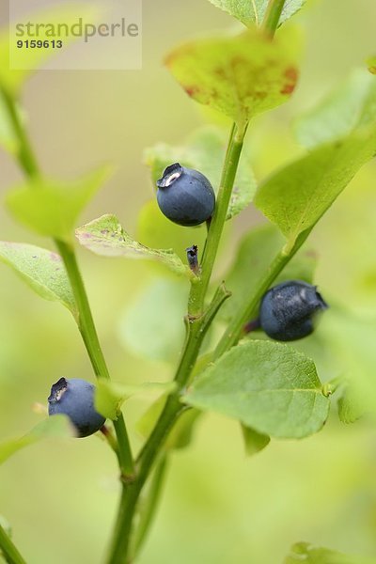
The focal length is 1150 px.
<question>Distance of the green leaf at (264, 389) relative to the blueberry at (289, 310)?</question>
<answer>roughly 0.8 in</answer>
<question>Quick check: width of the yellowing leaf at (237, 72)?</question>
<answer>Close to 0.5 in.</answer>
<question>Check whether the width of the green leaf at (264, 389) is under 0.8 in. Answer yes or no.</question>
<answer>Yes</answer>
